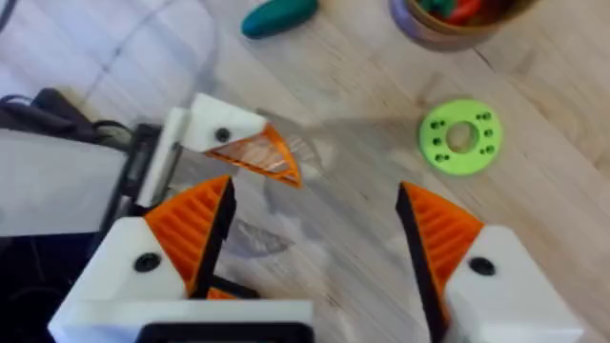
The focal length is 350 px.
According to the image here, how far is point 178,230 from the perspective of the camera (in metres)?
0.14

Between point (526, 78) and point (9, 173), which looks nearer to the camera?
point (9, 173)

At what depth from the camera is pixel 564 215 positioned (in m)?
0.42

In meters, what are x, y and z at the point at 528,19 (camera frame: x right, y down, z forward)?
(0.250, -0.168, 0.397)

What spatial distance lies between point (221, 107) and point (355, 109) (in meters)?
0.21

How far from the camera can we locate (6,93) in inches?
16.87

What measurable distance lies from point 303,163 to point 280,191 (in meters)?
0.04

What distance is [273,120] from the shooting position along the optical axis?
0.42 meters

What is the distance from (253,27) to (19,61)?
29.3cm

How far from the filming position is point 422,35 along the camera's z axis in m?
0.37

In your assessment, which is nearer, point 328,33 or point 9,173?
point 9,173

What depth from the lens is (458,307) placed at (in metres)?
0.10

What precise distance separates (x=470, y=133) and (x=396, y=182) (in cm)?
10.2

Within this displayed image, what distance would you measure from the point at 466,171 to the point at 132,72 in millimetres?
410

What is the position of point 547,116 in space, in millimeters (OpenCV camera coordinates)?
(280, -59, 409)

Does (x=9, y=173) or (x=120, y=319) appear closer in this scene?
(x=120, y=319)

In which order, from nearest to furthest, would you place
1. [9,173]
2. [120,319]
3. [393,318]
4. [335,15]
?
1. [120,319]
2. [9,173]
3. [335,15]
4. [393,318]

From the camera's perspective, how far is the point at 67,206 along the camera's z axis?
0.20 metres

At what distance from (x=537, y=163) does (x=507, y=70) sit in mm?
116

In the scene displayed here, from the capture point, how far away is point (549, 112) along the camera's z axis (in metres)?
0.41

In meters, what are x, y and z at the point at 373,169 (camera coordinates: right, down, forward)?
(0.078, 0.003, 0.424)

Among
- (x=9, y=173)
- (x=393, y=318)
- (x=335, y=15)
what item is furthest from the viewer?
(x=393, y=318)

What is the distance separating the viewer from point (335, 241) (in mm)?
437
